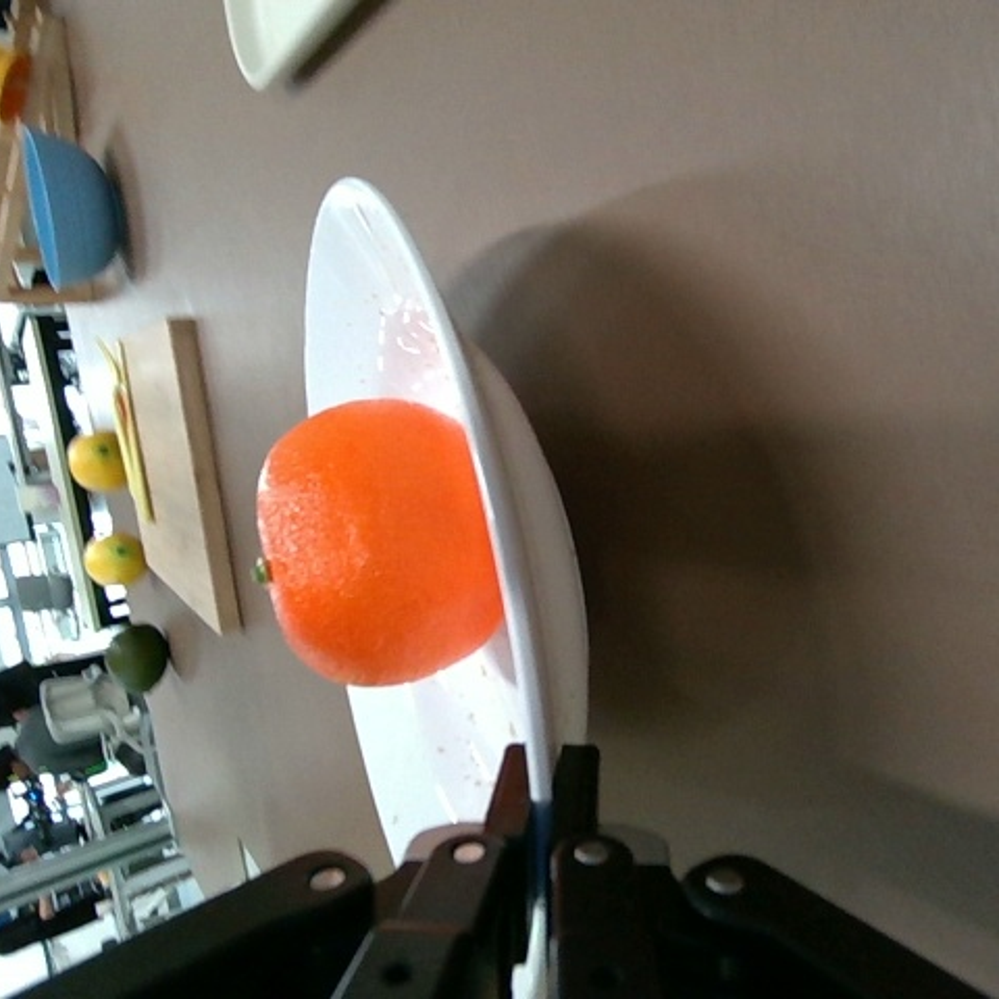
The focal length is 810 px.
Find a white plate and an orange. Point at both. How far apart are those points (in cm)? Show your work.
White plate: at (383, 342), depth ≈ 23.5 cm
Orange: at (379, 573), depth ≈ 17.3 cm
Gap across the image ≈ 6.4 cm
Depth gap = 23.5 - 17.3 = 6.2 cm
Distance = √(gap across the image² + depth gap²) = √(6.4² + 6.2²) = 8.9 cm
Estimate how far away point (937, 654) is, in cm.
15.2
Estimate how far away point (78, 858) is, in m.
1.289
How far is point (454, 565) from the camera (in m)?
0.180
